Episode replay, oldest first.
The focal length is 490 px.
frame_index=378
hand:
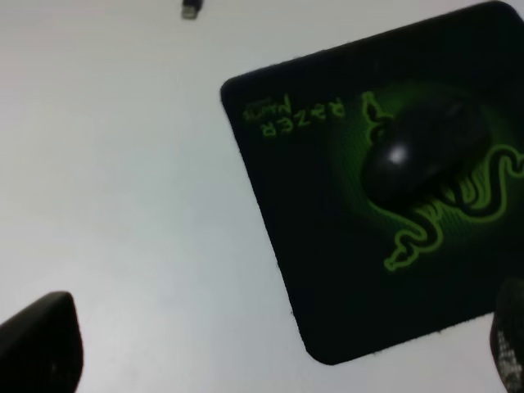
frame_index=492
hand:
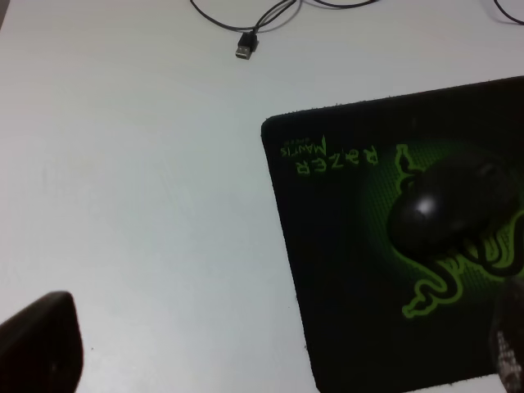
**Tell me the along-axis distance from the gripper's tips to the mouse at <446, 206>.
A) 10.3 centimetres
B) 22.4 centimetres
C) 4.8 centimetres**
B

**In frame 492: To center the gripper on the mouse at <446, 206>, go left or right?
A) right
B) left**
A

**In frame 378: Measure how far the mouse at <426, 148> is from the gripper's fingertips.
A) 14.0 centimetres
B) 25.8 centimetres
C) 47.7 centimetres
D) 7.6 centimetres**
B

